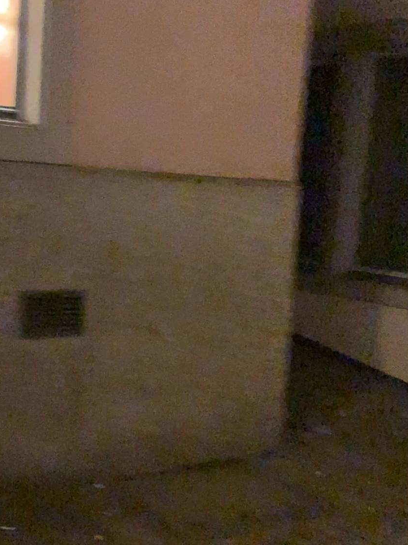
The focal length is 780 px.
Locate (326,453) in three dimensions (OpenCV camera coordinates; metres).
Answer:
(0.65, 0.96, 4.14)

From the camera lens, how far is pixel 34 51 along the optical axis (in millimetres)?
3267

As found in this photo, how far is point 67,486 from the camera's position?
3.31 metres

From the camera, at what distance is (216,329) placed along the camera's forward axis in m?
3.71

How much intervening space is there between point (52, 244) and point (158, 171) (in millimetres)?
602

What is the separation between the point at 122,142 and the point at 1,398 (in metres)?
1.20

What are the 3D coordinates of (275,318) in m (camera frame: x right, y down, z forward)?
(0.36, 0.23, 3.92)

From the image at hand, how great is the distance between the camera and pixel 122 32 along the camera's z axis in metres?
3.30

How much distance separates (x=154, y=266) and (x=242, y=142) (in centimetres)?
75

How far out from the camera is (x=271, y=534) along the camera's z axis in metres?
3.17

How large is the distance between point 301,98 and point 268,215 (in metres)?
0.60

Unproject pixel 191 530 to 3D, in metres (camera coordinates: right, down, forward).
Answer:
(-0.05, 1.04, 3.12)

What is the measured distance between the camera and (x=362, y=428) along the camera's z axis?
456 cm

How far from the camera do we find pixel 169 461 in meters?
3.64

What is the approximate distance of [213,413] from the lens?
376cm

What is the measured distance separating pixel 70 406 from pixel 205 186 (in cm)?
117

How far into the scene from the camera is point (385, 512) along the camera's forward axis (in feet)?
11.6
